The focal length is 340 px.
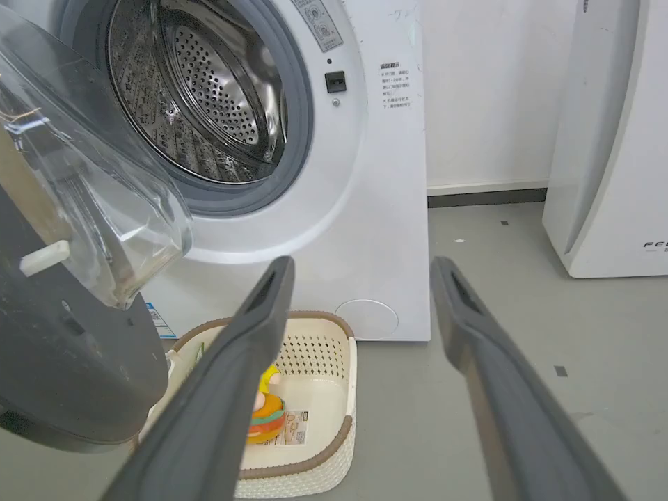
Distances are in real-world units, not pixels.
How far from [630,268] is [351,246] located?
1.924 feet

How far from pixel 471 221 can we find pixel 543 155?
24.9 centimetres

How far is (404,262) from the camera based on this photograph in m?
0.51

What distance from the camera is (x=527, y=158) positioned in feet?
2.82

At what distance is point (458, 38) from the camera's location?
0.73m

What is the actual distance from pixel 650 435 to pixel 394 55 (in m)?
0.61

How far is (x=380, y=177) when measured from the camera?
43.0cm

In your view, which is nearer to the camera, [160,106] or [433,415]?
[433,415]

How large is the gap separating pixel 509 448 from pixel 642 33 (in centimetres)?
60.4

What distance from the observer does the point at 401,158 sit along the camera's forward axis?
40.9 centimetres

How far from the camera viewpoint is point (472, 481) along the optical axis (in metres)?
0.45

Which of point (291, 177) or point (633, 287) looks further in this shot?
point (633, 287)

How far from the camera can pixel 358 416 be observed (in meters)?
0.56

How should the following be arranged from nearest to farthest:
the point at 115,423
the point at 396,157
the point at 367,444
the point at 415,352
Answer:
1. the point at 115,423
2. the point at 396,157
3. the point at 367,444
4. the point at 415,352

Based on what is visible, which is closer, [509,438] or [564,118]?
[509,438]

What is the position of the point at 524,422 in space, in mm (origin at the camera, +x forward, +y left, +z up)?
(60, -35, -32)

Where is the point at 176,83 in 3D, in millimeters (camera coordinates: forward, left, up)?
(766, 350, 372)

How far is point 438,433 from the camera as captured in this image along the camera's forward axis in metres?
0.51

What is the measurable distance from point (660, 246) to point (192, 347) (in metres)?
0.86

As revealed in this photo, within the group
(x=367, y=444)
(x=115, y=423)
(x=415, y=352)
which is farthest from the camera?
(x=415, y=352)

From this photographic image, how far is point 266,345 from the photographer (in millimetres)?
86

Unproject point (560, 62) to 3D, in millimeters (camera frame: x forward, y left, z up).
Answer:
(715, -509, 425)

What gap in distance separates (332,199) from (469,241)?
20.49 inches
